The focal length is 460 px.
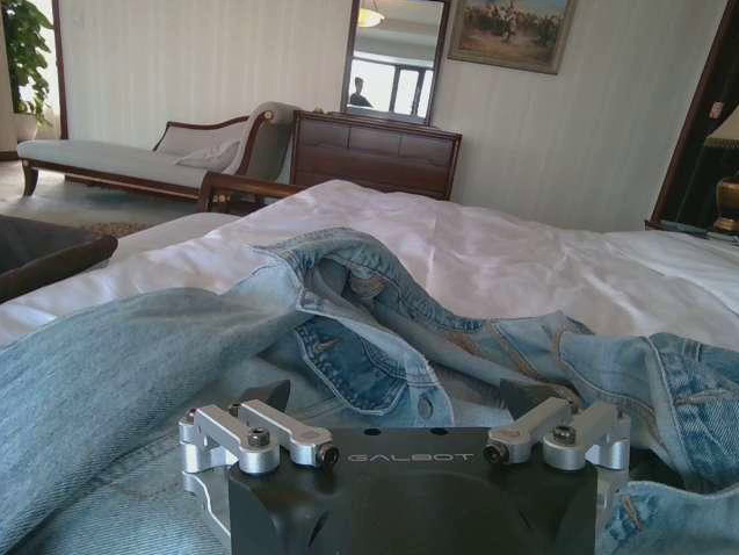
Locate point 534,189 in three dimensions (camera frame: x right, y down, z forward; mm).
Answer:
(1286, -684, 3564)

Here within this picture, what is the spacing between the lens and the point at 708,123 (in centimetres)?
313.5

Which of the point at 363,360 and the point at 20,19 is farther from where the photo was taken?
the point at 20,19

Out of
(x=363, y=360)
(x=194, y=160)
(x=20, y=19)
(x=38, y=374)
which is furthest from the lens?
(x=20, y=19)

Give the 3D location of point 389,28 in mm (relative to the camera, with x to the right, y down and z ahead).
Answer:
(143, -1808, 3324)

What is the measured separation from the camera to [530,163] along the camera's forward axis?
11.517 feet

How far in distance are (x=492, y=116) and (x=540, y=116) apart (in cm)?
34.8

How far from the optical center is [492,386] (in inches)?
18.89

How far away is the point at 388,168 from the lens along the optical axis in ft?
10.417

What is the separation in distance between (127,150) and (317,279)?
3.704 metres

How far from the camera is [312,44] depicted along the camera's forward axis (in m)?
3.448

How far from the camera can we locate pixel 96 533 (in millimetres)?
187

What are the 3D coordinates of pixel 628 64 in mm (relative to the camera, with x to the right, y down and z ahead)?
(1837, -1513, 3228)

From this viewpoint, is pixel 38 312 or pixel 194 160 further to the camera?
pixel 194 160

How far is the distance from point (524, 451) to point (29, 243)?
775 millimetres

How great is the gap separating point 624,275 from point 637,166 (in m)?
2.871

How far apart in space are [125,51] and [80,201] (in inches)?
50.45

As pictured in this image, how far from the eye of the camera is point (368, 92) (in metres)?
3.477

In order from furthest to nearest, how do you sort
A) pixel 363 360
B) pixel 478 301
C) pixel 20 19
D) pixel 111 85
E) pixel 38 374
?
pixel 20 19, pixel 111 85, pixel 478 301, pixel 363 360, pixel 38 374

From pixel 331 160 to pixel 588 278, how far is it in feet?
8.052

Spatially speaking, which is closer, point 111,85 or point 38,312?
point 38,312

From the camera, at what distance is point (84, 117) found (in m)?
3.839

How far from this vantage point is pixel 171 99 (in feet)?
12.144
